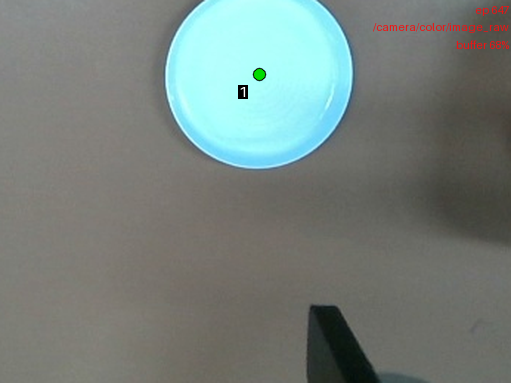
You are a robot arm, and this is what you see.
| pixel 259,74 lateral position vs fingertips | Right: 9.6 centimetres. |
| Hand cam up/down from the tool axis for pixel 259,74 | Up. |
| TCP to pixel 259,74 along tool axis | 42.6 centimetres. |
